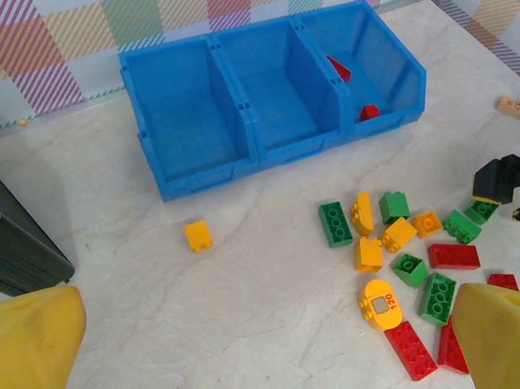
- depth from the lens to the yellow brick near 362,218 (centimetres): 54
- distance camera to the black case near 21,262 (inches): 15
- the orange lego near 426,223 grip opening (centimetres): 4
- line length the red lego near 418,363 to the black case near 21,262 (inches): 19
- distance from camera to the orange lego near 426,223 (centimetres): 56
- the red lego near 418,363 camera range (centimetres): 46
